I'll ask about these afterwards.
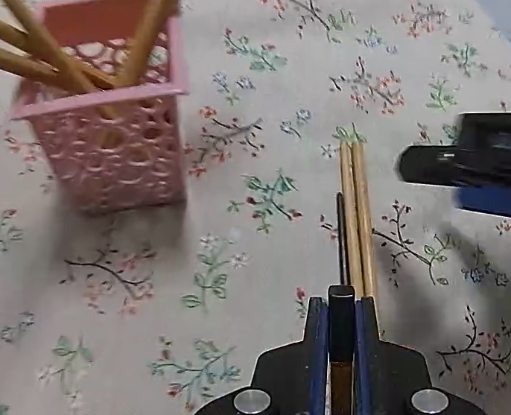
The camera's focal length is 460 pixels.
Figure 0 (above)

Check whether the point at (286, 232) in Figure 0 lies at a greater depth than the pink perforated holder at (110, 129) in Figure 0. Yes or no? yes
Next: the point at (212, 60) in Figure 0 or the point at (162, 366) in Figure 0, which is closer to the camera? the point at (162, 366) in Figure 0
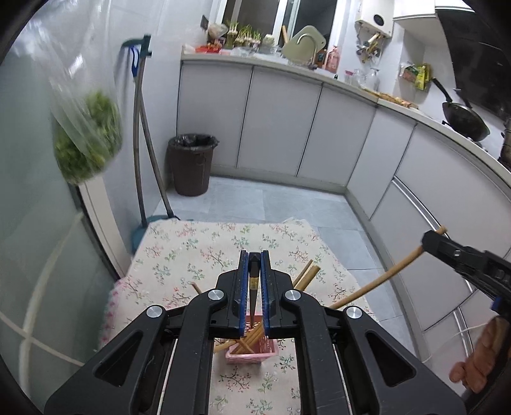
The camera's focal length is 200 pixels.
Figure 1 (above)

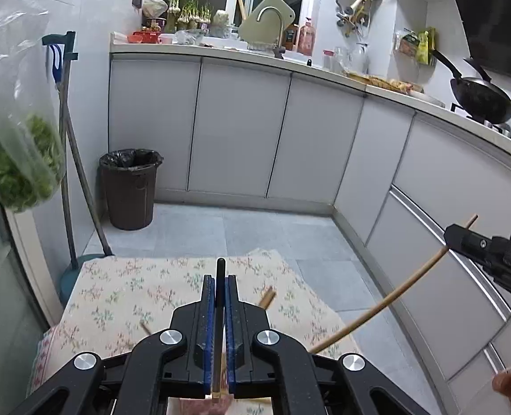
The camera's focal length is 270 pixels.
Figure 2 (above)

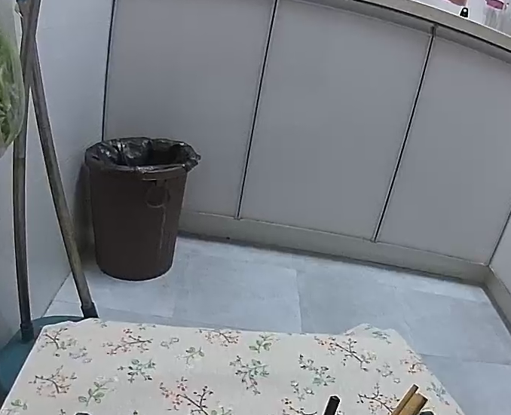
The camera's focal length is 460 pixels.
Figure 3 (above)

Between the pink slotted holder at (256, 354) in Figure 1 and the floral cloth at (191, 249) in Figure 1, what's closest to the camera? the pink slotted holder
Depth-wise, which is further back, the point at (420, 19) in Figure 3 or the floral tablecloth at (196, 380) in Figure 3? the point at (420, 19) in Figure 3
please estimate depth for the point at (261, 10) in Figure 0 roughly 0.343m
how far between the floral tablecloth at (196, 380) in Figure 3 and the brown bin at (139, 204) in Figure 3 roughly 0.615m
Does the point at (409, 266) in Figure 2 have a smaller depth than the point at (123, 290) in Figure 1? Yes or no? no
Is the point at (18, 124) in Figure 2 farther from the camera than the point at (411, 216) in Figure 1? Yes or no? no
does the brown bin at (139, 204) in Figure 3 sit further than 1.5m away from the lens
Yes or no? no
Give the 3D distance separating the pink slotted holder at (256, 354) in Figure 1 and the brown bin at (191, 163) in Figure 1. roughly 0.914m
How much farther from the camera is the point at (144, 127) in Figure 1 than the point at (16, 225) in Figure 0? 0.262m
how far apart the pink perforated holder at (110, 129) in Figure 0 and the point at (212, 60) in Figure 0 roughly 0.146m
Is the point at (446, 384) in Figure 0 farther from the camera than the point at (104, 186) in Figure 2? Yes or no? no
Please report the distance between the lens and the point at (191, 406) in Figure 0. roughly 0.223m
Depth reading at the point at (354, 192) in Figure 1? roughly 1.267m
